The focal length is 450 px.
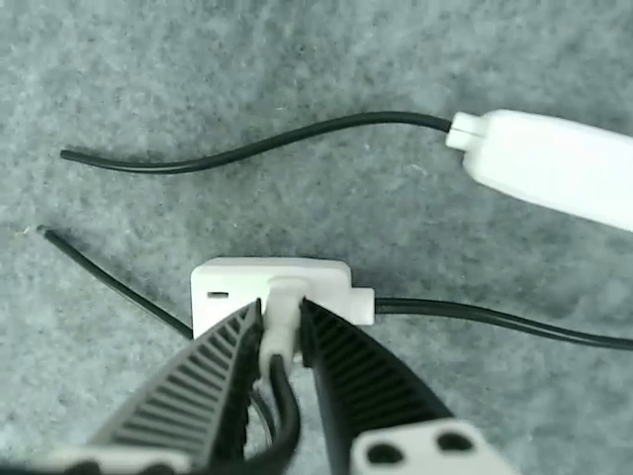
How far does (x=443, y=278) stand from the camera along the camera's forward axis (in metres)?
0.145

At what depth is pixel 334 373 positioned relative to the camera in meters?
0.096

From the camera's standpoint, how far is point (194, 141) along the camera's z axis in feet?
0.499

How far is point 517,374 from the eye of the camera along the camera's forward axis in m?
0.146

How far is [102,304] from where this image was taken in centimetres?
16.7

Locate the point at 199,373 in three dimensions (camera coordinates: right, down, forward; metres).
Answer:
(-0.024, 0.028, 0.094)

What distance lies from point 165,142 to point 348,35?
0.070 metres

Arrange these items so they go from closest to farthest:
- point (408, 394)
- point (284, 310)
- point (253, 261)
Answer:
point (408, 394), point (284, 310), point (253, 261)

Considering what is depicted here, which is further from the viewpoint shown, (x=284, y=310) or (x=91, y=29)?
(x=91, y=29)

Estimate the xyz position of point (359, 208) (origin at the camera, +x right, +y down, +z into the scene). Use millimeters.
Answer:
(15, -10, 146)

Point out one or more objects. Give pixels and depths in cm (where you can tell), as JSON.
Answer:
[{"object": "grey desk", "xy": [149, 79], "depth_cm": 15.2}, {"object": "white two-prong plug", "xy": [281, 345], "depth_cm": 11.5}, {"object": "white outlet socket", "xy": [231, 281], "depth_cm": 14.2}, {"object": "black cord", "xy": [298, 139]}]

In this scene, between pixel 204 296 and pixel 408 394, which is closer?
pixel 408 394

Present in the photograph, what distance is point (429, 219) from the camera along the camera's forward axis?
143 millimetres

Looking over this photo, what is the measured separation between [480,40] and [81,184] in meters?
0.142

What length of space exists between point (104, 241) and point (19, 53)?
73 mm

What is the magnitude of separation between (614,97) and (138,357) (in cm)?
17.9

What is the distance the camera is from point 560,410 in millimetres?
146

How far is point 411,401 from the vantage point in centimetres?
8.4
